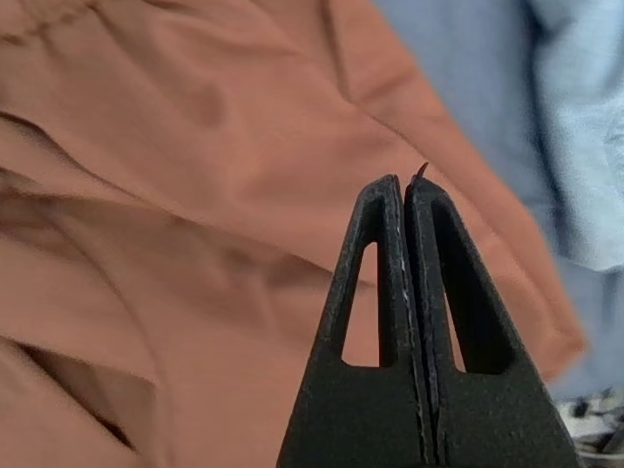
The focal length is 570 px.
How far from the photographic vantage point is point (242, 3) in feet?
0.957

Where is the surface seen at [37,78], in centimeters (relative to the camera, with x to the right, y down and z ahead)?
(-11.2, -6.4, 24.0)

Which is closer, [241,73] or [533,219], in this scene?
[241,73]

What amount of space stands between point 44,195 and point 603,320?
0.466m

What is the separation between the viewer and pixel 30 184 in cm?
24.5

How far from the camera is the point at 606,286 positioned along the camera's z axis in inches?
19.47

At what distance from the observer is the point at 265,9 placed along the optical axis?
0.306 meters

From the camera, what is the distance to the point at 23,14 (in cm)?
23.5

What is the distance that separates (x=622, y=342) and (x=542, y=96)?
0.290 metres

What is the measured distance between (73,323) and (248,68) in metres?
0.151

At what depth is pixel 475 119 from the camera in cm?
37.9

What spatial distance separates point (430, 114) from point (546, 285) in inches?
6.11

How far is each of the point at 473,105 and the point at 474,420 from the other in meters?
0.335

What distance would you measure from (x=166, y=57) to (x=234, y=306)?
127 millimetres

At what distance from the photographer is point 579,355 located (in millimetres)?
455

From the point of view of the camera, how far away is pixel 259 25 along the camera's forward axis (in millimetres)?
300

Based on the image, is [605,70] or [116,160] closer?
[116,160]

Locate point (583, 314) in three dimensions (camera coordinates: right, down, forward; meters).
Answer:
(0.234, 0.069, 0.477)

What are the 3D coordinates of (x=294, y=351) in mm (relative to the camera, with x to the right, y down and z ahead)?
(-9, 64, 318)

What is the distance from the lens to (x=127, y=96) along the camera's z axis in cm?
26.3

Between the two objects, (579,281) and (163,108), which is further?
(579,281)
